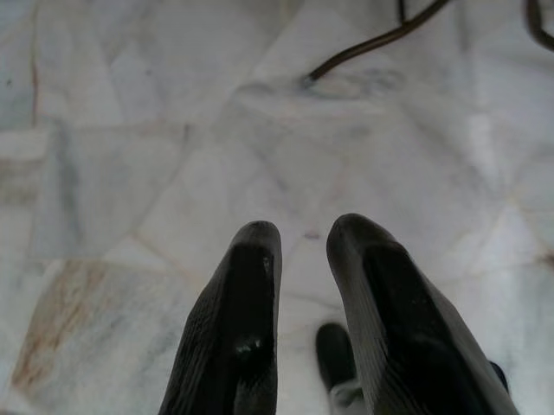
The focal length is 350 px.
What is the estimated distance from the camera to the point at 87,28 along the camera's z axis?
0.92 meters

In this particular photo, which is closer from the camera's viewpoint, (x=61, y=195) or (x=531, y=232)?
(x=531, y=232)

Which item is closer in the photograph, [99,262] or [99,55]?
[99,262]

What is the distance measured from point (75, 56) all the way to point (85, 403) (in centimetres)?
81.9

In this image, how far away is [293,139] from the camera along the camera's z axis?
0.80 meters

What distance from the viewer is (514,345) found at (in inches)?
25.14

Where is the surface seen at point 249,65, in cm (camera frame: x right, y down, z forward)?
(-7.0, -34.4, 85.1)

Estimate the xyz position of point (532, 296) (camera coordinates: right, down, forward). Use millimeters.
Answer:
(484, 174, 657)

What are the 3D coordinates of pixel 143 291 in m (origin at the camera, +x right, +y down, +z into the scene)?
(-0.285, 0.182, 0.736)

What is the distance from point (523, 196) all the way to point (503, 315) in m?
0.25

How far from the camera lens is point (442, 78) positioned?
0.82m

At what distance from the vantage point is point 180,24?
0.89 meters

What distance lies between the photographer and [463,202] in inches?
28.80

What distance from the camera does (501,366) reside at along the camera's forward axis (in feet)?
2.08

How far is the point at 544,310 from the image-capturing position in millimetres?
649

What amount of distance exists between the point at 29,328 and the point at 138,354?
25.4 centimetres

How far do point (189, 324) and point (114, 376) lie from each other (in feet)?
2.52

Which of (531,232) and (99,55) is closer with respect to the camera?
(531,232)

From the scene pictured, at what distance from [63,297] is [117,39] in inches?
25.55

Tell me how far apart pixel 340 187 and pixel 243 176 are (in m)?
0.22

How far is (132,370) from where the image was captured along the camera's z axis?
27.40 inches
